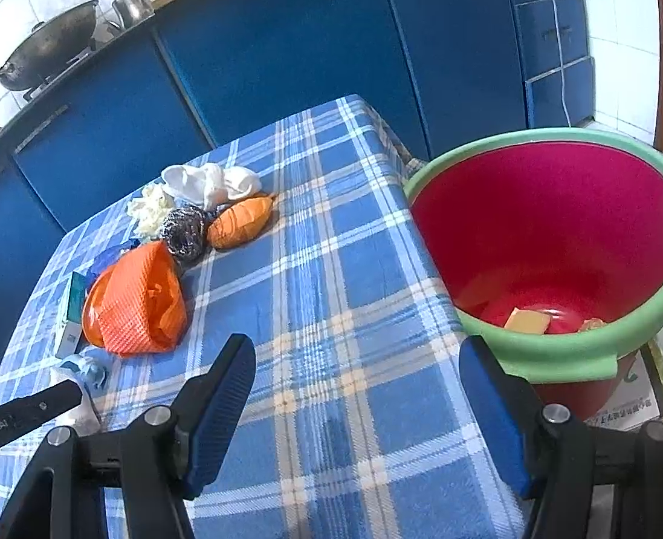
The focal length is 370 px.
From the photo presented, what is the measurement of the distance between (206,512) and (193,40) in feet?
2.29

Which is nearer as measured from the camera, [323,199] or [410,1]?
[323,199]

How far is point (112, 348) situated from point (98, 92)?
56.1cm

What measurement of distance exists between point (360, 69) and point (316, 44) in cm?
11.4

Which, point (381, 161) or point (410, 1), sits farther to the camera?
point (410, 1)

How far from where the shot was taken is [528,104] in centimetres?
92.9

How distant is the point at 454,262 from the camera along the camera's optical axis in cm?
38.3

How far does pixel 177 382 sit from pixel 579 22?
4.583 ft

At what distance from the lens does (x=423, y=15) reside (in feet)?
2.21

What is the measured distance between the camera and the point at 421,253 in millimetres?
217

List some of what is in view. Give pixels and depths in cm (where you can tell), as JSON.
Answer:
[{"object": "wok", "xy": [43, 44]}, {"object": "red bucket", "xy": [551, 218], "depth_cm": 35.0}]

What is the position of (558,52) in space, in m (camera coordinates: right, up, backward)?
(0.705, 0.674, -0.856)

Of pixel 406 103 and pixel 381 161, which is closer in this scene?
pixel 381 161

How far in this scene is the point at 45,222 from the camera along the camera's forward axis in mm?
617

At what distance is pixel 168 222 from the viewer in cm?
29.0

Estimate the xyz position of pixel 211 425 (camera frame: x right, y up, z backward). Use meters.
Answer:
(-0.030, -0.038, -0.082)

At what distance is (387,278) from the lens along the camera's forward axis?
21.5cm

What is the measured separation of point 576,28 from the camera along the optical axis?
0.82m
